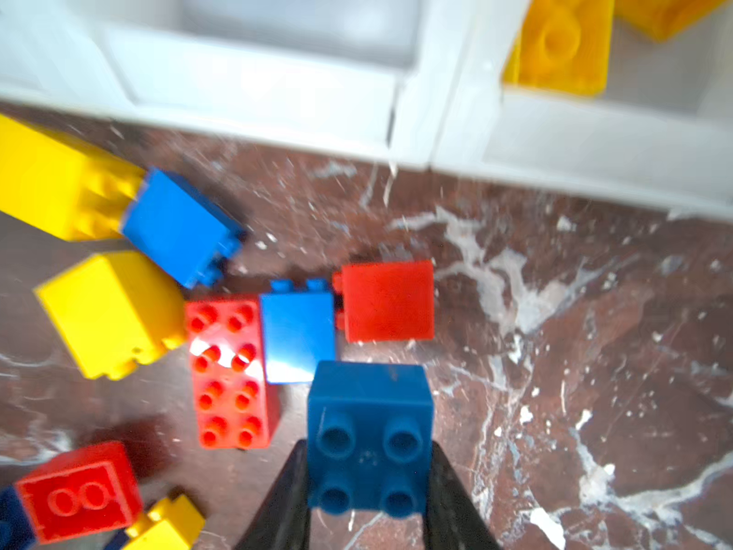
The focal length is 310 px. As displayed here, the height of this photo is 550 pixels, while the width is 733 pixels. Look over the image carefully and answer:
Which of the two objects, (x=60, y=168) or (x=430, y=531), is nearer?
(x=430, y=531)

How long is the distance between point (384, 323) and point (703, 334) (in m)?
0.150

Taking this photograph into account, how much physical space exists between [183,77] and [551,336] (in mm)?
177

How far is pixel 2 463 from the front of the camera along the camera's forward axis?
0.550ft

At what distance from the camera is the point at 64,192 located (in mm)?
114

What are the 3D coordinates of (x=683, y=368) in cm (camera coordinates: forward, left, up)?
(14.8, -15.0, -4.1)

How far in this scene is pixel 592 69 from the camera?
0.108 metres

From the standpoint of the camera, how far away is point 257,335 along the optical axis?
13.3 centimetres

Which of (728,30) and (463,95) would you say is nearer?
(463,95)

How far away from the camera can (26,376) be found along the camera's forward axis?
0.160 m

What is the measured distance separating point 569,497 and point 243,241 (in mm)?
203

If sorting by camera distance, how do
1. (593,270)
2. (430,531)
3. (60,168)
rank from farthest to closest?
1. (593,270)
2. (60,168)
3. (430,531)

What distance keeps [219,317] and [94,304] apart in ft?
0.150

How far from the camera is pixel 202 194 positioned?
0.465ft

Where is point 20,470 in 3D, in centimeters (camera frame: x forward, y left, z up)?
(16.8, 19.1, -10.1)

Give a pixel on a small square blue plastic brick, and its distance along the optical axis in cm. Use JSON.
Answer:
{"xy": [369, 424], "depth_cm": 7.8}

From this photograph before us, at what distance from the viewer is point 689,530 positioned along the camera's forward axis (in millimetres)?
159

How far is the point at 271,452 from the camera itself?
0.528 ft
